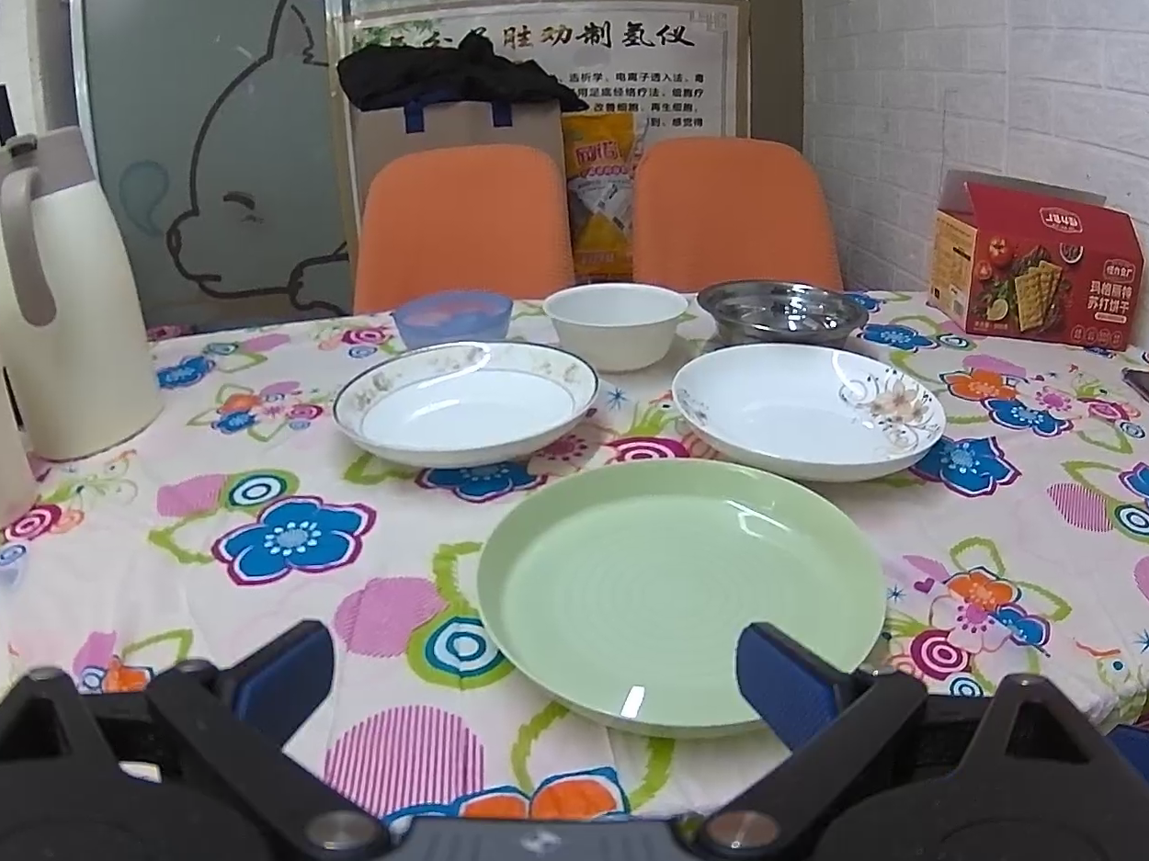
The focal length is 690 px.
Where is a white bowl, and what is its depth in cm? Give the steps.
Location: (634, 332)
Endpoints: (554, 327), (676, 327)
Apparent size = 676 - 554 = 122 px
Actual size ≈ 9.3 cm
Distance = focal length * actual size / apparent size = 690 * 9.3 / 122 = 52.6 cm
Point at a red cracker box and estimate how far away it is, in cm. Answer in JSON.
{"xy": [1028, 261], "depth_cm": 55.2}
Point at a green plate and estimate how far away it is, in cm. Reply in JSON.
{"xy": [624, 581], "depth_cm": 31.9}
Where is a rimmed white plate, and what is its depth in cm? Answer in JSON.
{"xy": [824, 414], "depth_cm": 45.0}
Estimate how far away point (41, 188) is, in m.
0.372
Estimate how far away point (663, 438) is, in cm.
43.9
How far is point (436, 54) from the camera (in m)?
1.244
